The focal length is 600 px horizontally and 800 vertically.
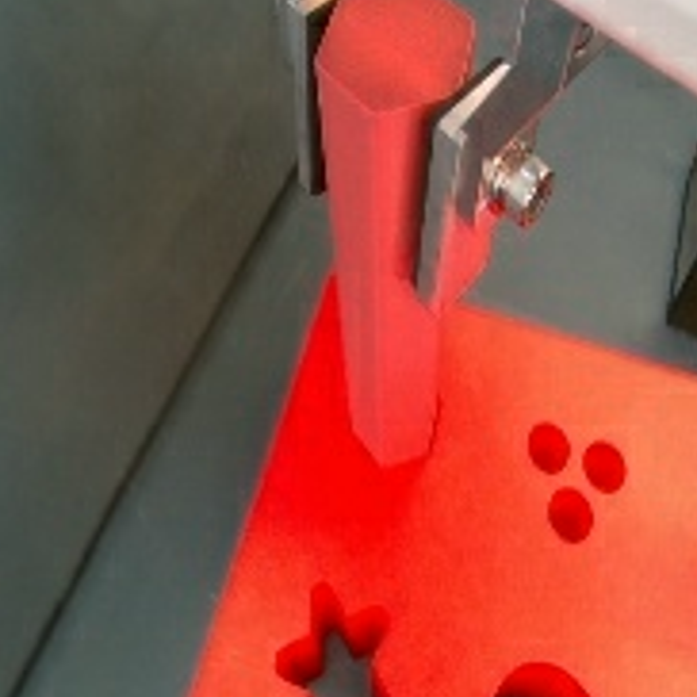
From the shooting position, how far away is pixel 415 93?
0.11 m

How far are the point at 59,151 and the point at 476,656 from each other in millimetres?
228

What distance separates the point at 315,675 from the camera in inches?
9.03

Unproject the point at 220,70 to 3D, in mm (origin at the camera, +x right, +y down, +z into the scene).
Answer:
(-68, -110, 315)

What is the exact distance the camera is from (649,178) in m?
0.34

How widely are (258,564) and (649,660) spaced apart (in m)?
0.13

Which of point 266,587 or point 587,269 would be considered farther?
point 587,269

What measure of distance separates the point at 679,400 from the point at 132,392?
23.0cm

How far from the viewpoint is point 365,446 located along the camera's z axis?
21.8 centimetres

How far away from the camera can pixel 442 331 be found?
0.24m

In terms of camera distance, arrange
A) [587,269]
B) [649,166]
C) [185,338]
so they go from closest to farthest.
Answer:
[185,338]
[587,269]
[649,166]

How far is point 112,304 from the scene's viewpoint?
272 millimetres

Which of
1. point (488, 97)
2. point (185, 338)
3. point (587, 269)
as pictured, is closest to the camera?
point (488, 97)

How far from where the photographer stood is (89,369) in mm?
263

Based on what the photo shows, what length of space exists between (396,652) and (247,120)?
22.3cm

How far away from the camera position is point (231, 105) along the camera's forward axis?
1.047ft

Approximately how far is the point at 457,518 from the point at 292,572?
5.9 centimetres

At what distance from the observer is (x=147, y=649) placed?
24.6 cm

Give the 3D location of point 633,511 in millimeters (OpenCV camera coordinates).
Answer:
(100, 43, 209)

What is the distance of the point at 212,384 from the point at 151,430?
1.31 inches

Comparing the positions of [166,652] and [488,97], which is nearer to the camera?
[488,97]

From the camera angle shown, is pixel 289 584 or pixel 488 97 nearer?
pixel 488 97

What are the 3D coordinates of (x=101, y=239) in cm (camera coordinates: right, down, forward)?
(-11.2, -3.7, 27.0)
